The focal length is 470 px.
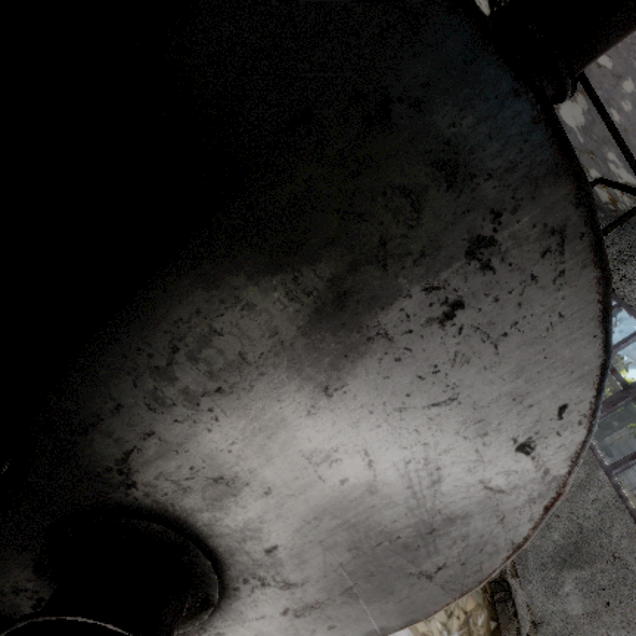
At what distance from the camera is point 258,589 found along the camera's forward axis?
2.54 meters

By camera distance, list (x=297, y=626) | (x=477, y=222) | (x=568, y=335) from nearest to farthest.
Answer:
(x=477, y=222) < (x=568, y=335) < (x=297, y=626)

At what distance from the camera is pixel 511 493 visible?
2099mm

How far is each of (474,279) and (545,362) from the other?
47 cm

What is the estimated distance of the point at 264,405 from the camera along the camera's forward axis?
2.06 m

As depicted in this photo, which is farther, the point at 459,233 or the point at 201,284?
the point at 201,284

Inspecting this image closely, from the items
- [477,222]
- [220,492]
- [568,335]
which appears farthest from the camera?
[220,492]

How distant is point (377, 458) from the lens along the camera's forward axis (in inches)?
82.8

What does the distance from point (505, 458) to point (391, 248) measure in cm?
109

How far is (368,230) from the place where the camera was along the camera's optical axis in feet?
5.54

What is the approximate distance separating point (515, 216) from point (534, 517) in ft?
4.74

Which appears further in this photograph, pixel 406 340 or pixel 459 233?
pixel 406 340

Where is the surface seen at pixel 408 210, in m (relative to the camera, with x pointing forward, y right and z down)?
(1.64, 0.32, -0.38)

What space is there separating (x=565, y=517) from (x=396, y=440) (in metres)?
7.42

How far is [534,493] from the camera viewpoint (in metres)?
2.08

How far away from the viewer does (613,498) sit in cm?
730

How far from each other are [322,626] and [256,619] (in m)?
0.36

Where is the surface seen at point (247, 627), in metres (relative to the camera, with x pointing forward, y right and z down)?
(2.67, -0.37, 1.66)

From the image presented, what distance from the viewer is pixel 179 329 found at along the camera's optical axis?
6.41 feet

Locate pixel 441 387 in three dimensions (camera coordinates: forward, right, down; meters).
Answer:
(1.92, 0.52, 0.29)

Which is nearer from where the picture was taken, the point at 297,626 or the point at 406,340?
the point at 406,340

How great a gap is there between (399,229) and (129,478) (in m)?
1.68

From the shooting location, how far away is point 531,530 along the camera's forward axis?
2.18 metres
